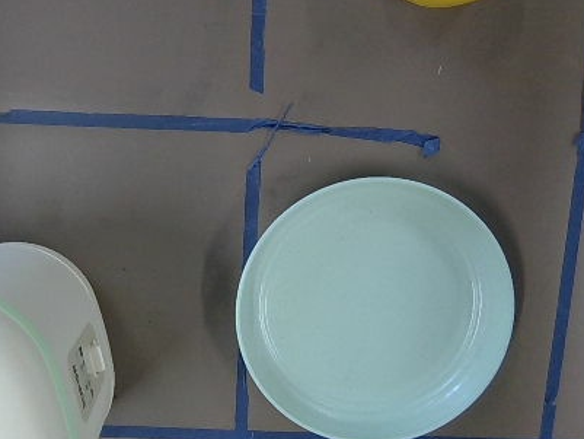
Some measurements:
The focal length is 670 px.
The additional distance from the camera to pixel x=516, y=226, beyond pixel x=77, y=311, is 0.08 meters.
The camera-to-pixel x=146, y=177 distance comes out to 0.49 meters.
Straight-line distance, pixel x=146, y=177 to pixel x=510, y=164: 0.27 meters.
